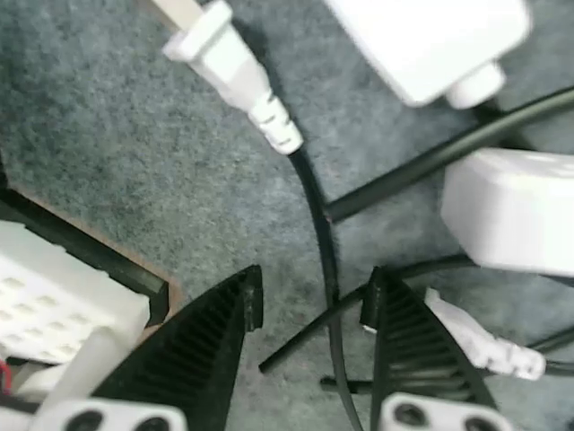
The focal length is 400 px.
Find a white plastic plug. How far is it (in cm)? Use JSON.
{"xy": [212, 47], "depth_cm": 8.9}
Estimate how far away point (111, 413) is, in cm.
7.0
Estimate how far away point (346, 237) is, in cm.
12.8
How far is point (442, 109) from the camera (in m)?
0.108
